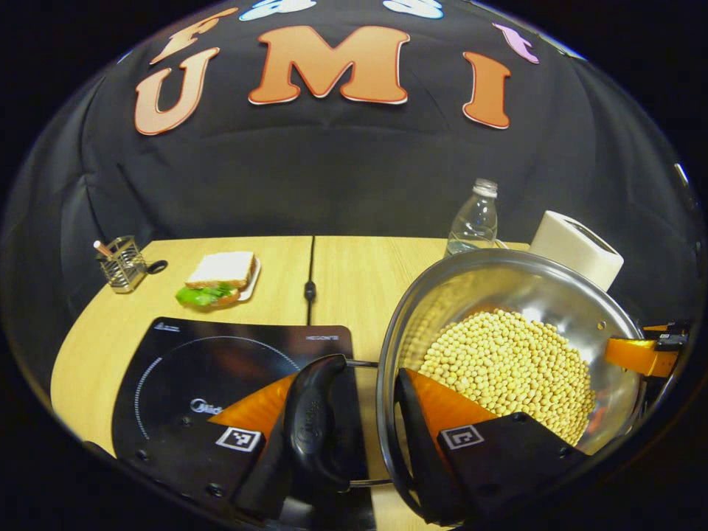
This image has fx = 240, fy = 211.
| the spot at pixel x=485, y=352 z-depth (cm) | 18.3 |
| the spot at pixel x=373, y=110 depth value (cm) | 41.3 |
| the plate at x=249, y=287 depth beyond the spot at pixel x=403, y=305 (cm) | 21.8 |
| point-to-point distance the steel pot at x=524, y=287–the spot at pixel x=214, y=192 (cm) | 69.4 |
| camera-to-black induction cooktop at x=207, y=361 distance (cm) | 20.0 |
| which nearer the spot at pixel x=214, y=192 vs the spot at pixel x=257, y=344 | spot at pixel x=257, y=344 |
